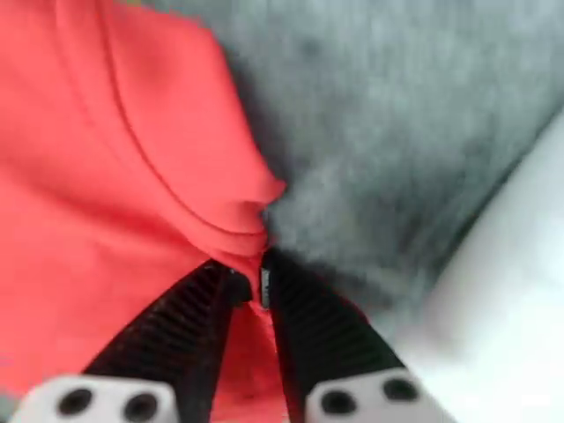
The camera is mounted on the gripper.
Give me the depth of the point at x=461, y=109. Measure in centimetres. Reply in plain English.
From where the picture was taken, the point at x=461, y=109 is about 9.1 centimeters away.
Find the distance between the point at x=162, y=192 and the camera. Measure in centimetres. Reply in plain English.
The depth of the point at x=162, y=192 is 10.7 centimeters.
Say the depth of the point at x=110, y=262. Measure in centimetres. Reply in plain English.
The estimated depth of the point at x=110, y=262 from the camera is 12.2 centimeters.
